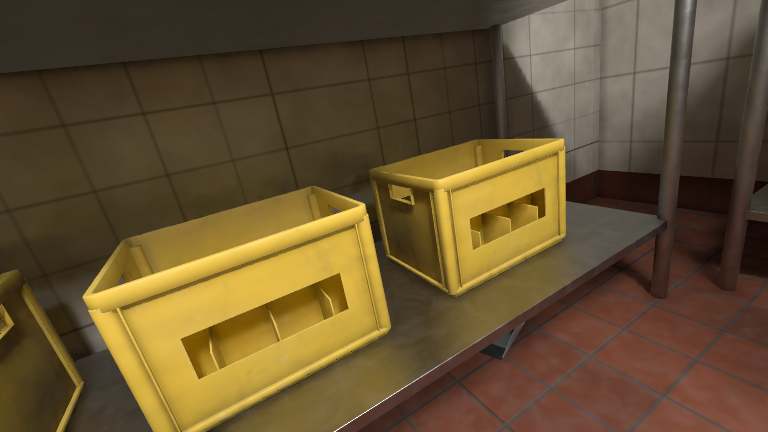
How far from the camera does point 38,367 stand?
55.5 cm

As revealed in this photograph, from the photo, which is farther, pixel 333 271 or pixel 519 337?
pixel 519 337

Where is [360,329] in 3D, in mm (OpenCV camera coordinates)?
(-44, 211, 621)

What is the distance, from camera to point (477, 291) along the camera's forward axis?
0.742m

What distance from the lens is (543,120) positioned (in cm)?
146.7

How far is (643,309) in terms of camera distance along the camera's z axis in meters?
0.939

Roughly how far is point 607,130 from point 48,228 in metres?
2.111

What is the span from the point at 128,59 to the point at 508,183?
873 millimetres

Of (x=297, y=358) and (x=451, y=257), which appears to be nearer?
(x=297, y=358)

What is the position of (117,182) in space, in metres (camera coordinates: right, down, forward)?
(-0.622, -0.078, 0.778)

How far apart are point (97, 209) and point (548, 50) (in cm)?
163.8

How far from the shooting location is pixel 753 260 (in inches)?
41.52

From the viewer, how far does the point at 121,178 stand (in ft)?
2.560

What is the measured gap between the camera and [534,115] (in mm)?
1432

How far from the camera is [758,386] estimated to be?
676 millimetres

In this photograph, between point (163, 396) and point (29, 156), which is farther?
point (29, 156)

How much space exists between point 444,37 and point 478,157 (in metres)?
0.445

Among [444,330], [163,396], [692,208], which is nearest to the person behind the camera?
[163,396]

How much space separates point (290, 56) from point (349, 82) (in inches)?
7.15

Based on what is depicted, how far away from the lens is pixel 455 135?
1242 millimetres

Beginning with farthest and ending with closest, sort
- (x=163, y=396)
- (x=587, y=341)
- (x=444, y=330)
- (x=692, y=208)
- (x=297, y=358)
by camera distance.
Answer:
(x=692, y=208), (x=587, y=341), (x=444, y=330), (x=297, y=358), (x=163, y=396)

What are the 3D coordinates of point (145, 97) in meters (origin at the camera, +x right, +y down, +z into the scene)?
(-0.553, -0.275, 0.774)

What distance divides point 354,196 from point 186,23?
62.8 cm
